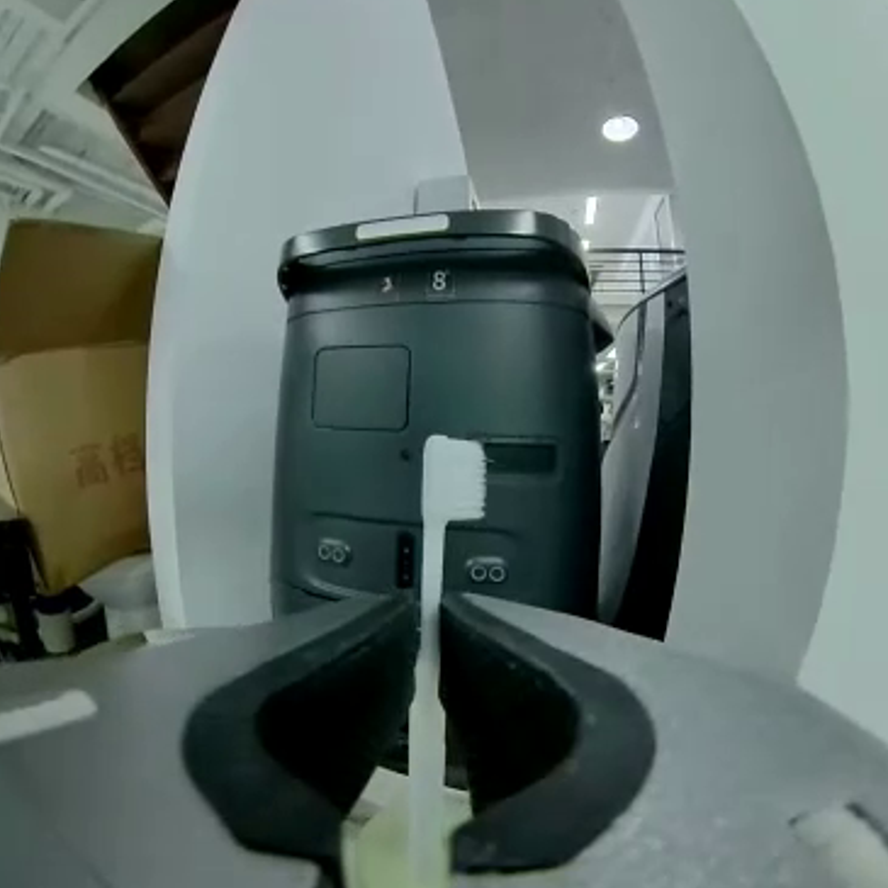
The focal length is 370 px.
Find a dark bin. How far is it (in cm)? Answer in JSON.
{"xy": [458, 327], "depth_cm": 48.9}
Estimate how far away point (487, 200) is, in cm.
498.3
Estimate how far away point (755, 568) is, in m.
0.19
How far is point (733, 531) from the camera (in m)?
0.23
